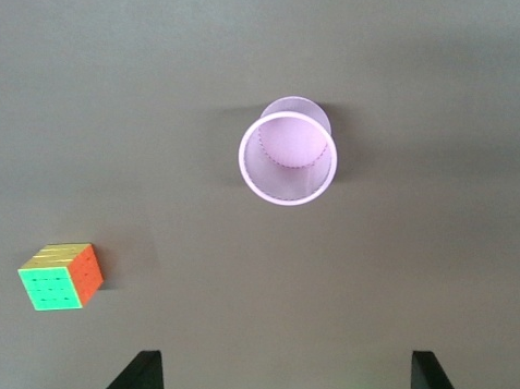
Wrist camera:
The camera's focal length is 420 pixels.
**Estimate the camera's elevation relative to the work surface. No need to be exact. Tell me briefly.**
It's 47 centimeters up.

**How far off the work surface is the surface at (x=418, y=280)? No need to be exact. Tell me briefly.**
Its height is 0 centimeters.

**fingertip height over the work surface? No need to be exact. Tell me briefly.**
The tips are 35 centimeters up.

